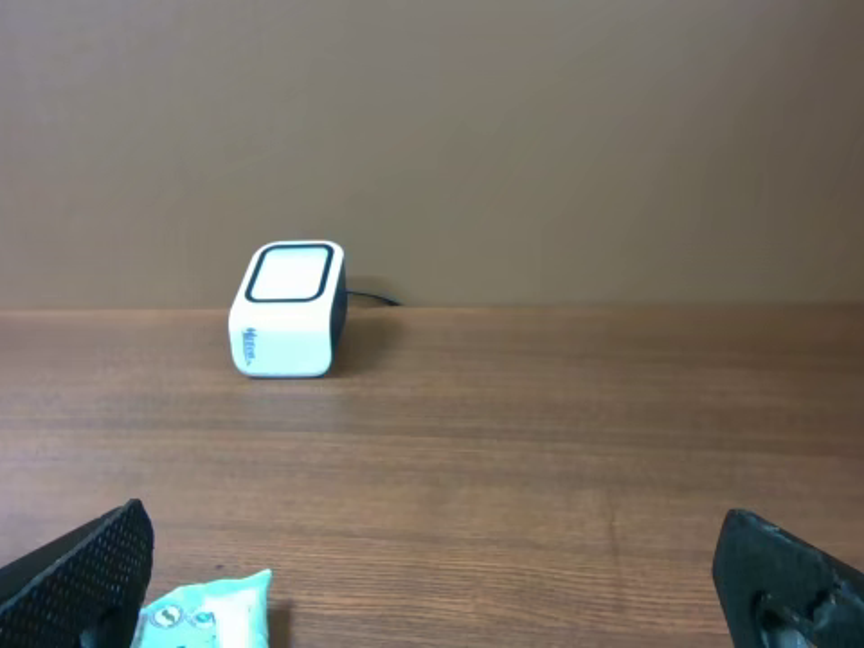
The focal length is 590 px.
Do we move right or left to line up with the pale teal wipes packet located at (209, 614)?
left
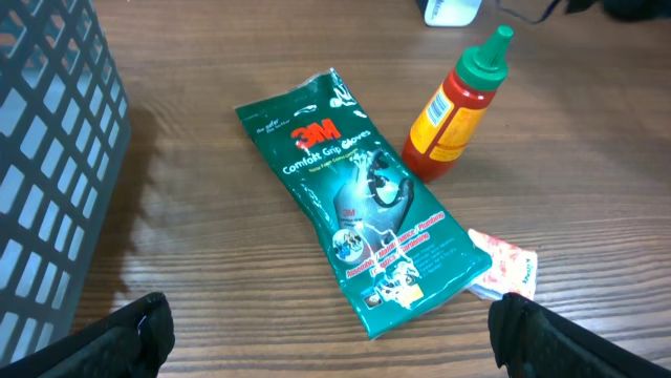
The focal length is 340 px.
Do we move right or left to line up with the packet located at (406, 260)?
right
